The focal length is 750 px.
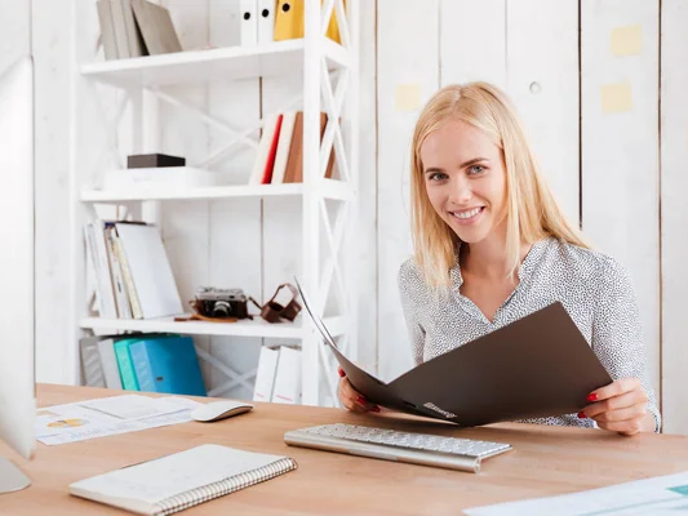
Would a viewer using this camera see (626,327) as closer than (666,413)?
Yes

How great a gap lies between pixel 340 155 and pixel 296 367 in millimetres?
667

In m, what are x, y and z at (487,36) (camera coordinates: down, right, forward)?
(-0.67, 0.43, 2.27)

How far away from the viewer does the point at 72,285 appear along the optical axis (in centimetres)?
249

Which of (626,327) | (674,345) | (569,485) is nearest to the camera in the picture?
(569,485)

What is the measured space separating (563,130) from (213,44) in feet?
4.08

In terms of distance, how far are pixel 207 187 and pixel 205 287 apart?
1.34 ft

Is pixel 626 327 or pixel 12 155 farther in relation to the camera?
pixel 626 327

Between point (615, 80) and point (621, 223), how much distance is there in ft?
1.33

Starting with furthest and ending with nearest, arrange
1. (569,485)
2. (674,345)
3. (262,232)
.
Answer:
(262,232) → (674,345) → (569,485)

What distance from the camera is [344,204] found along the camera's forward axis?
2387mm

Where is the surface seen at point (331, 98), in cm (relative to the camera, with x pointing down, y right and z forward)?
(-48, -4, 225)

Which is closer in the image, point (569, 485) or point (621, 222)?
point (569, 485)

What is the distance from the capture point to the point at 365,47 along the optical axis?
95.2 inches

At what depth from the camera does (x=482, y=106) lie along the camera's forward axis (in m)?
1.51

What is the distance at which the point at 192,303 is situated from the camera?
2465 millimetres

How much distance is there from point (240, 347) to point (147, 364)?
1.10ft

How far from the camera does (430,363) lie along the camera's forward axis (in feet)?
3.12

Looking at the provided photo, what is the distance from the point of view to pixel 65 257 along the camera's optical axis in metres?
2.81

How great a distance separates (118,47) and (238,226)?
0.71 meters

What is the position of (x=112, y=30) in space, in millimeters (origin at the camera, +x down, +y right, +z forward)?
(-754, -764, 2493)

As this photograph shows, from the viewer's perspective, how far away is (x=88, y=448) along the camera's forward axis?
104 cm

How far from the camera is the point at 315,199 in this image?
7.05 feet
